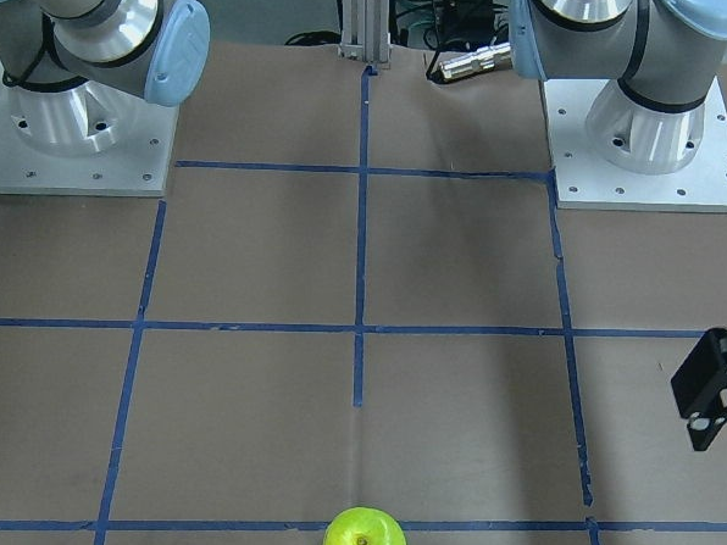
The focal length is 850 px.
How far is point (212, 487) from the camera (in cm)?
86.6
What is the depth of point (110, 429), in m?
0.90
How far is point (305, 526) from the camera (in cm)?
85.1
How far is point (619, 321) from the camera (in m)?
0.99
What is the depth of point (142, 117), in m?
1.10
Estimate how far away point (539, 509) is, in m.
0.87
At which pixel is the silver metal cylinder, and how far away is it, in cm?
(482, 59), 117.9 cm
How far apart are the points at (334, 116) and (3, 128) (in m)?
0.42
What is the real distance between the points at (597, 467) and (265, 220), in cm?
49.8
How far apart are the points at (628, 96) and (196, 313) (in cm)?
58.3
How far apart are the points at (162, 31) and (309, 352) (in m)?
0.36
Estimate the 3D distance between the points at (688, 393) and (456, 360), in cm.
46.1
